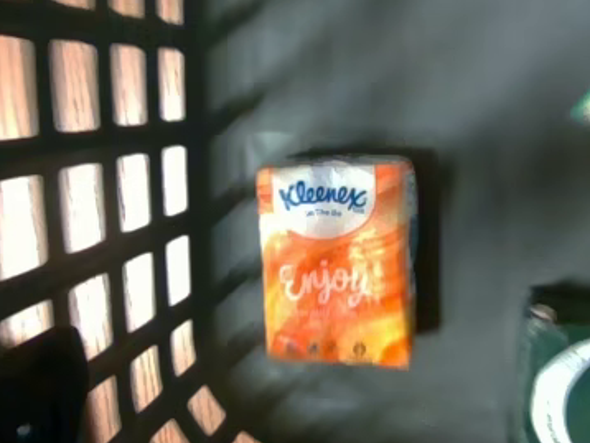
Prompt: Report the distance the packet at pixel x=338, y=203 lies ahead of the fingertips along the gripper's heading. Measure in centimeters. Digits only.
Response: 8.8

